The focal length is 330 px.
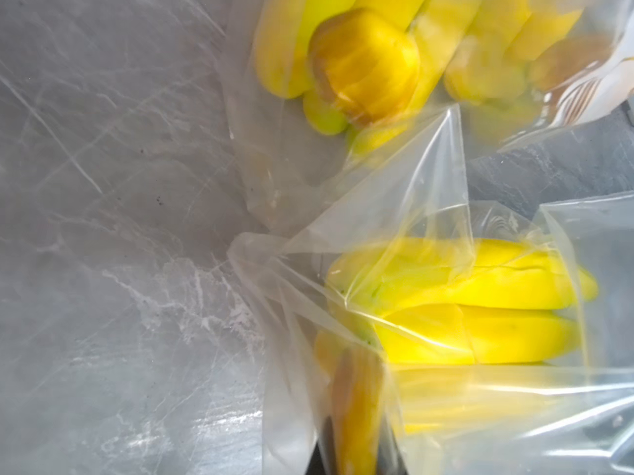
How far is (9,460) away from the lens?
16.8 centimetres

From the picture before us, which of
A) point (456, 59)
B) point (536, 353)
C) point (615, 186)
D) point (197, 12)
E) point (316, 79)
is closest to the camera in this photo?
point (316, 79)

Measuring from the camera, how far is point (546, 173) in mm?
256

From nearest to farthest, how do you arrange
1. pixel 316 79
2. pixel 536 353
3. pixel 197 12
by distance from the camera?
pixel 316 79 → pixel 536 353 → pixel 197 12

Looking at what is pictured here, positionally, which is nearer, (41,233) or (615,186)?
(41,233)

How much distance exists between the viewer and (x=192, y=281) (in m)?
0.186

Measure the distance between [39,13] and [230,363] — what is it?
0.181 meters

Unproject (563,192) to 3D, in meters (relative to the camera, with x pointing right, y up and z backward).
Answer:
(0.214, 0.036, -0.262)

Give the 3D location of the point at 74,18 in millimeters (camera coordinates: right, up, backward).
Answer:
(-112, 96, -173)

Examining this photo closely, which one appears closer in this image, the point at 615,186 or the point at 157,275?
the point at 157,275

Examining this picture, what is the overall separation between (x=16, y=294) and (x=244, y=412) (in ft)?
0.393

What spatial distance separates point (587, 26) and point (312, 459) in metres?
0.152

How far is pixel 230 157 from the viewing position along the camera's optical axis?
0.191 m

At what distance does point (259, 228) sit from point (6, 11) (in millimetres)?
140

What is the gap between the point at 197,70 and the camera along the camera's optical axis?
0.612ft

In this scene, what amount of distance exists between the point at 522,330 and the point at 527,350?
1.0cm

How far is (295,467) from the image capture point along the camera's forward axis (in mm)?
202

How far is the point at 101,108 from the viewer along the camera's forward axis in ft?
0.577

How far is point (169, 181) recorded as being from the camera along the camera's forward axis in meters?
0.183

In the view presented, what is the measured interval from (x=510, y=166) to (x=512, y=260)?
0.112 metres

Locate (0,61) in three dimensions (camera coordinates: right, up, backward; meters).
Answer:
(-0.138, 0.073, -0.166)

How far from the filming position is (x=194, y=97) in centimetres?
18.6

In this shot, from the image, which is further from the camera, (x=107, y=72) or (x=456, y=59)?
(x=107, y=72)
